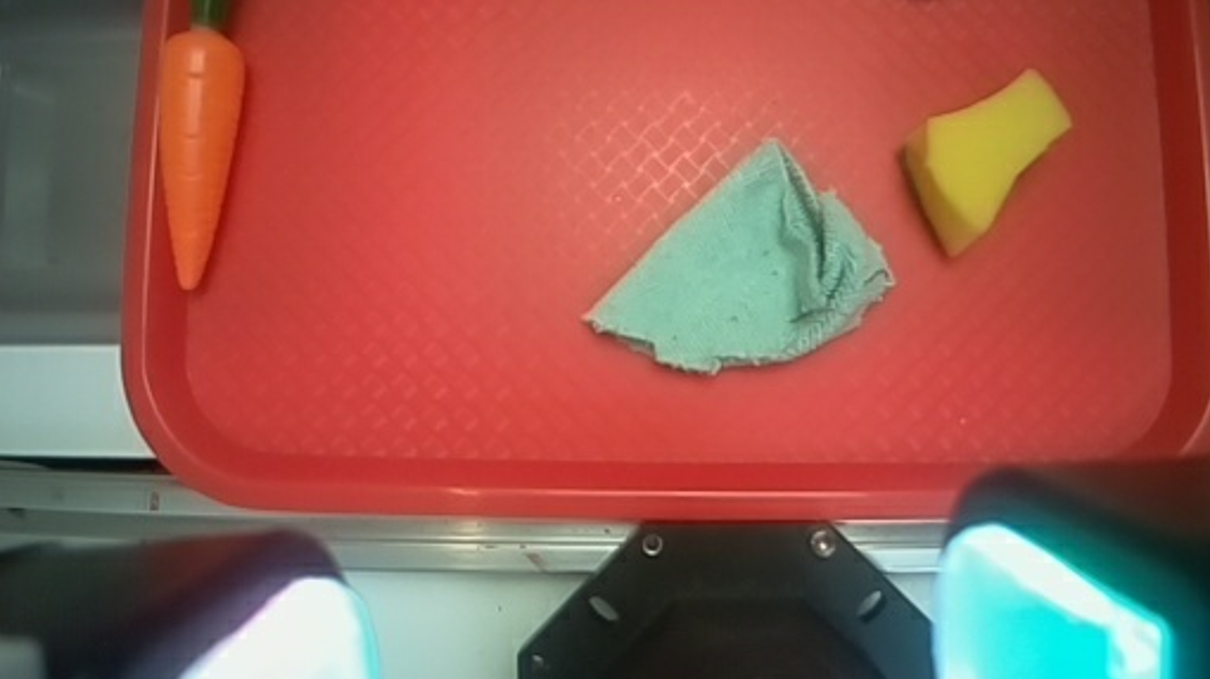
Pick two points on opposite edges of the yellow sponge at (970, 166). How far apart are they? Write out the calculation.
Actual span ~ 6.1 cm
Edge pixels: (919, 205), (1060, 99)
Span in pixels = sqrt((1060 - 919)**2 + (205 - 99)**2) = 176 px
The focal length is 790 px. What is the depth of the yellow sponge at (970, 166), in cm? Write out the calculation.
Depth = focal length * actual span / span in pixels = 790 * 6.1 / 176 = 27.4 cm
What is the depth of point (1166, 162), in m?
0.296
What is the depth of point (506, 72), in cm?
30.0
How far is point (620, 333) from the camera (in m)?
0.285
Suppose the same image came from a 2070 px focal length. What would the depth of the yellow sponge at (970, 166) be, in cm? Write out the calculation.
Depth = focal length * actual span / span in pixels = 2070 * 6.1 / 176 = 71.7 cm
